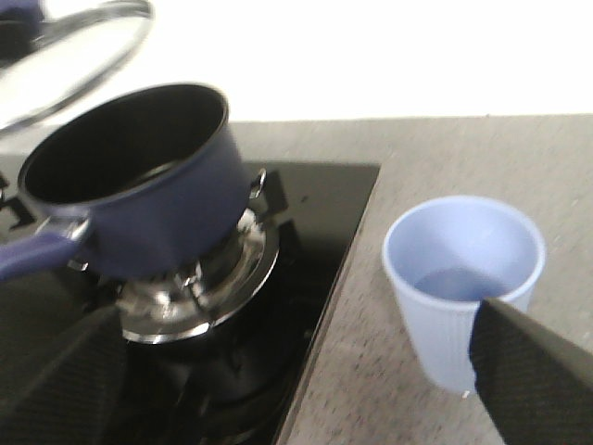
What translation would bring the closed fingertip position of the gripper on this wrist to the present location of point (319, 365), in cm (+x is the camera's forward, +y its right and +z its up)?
(21.8, 1.3, -8.1)

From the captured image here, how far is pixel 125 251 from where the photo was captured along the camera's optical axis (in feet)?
1.062

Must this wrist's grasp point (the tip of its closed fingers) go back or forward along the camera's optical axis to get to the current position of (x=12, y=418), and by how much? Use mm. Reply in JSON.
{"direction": "back", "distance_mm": 46}

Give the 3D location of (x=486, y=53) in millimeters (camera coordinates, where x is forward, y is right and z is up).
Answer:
(484, 198, 169)

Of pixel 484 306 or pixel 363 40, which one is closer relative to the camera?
pixel 484 306

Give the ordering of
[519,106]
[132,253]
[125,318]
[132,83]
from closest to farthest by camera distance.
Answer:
1. [132,253]
2. [125,318]
3. [519,106]
4. [132,83]

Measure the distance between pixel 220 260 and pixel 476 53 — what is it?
0.346m

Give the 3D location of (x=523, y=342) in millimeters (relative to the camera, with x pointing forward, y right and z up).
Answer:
(93, 45, -26)

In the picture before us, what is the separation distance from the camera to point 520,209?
0.408 metres

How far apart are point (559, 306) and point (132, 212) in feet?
1.002

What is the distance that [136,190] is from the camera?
295mm

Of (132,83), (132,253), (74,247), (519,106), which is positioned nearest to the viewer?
(74,247)

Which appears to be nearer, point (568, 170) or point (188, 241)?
point (188, 241)

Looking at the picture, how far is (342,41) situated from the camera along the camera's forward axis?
0.526 m

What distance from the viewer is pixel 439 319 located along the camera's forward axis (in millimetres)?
237

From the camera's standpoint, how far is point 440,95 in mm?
532

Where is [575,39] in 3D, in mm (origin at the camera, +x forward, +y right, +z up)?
(454, 274, 172)

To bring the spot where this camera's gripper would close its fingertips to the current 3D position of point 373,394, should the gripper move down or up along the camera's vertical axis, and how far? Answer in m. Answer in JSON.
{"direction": "down", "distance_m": 0.091}

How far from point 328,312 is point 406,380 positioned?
0.270ft

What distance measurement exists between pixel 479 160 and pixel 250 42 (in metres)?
0.306

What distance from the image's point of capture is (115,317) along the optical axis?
110 mm

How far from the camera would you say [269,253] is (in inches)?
16.47

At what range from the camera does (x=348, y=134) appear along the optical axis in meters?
0.563

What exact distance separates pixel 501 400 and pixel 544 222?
33.1 cm

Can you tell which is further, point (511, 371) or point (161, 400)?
point (161, 400)

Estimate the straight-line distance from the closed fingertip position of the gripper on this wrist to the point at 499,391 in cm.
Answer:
4.7

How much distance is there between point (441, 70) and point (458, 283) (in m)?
0.298
